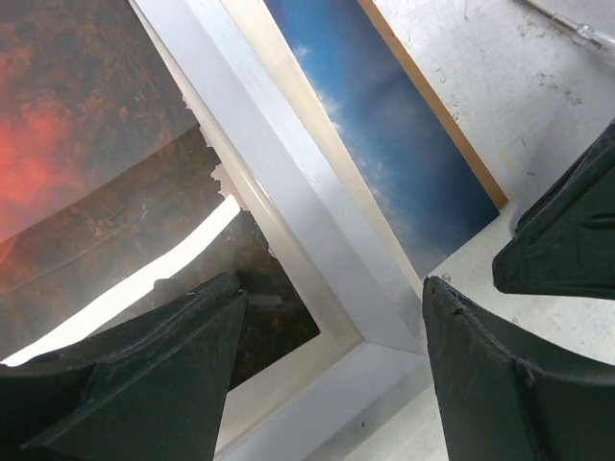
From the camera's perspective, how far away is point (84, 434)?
0.212ft

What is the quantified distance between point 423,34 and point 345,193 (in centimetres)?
8.8

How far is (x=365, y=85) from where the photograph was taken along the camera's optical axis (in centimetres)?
18.5

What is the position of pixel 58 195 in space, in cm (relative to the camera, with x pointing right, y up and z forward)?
(-9.2, 1.3, 16.1)

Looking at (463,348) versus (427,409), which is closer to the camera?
(463,348)

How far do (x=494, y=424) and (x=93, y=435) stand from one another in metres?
0.068

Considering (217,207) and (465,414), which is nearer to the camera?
(465,414)

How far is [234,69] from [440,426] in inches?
7.02

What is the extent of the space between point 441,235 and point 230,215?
94mm

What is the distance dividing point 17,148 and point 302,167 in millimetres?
105

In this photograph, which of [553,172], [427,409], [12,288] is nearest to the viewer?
[12,288]

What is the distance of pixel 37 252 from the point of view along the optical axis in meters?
0.159

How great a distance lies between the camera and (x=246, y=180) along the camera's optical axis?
173 millimetres

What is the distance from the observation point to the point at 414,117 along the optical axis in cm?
18.8

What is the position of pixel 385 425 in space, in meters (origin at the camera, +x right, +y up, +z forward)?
(0.033, -0.082, 0.170)

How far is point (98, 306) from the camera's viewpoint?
0.525 feet

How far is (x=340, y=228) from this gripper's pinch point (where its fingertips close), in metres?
0.032

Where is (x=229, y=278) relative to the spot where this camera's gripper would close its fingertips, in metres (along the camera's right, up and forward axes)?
(-0.034, 0.003, -0.009)

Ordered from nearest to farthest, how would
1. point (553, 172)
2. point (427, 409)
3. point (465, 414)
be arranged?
1. point (465, 414)
2. point (427, 409)
3. point (553, 172)

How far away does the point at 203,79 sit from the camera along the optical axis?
6.81 inches

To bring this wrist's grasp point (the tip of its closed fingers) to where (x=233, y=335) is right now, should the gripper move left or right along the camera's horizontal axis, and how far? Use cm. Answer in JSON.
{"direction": "left", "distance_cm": 3.2}

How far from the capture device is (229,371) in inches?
5.37

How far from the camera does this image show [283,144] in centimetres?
17.6

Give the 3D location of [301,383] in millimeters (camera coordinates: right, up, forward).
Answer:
(-2, -63, 170)

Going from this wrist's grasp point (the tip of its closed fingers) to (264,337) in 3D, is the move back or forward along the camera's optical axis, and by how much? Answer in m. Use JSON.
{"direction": "forward", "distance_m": 0.020}

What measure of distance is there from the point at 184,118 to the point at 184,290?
0.068 meters

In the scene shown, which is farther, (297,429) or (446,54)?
(446,54)
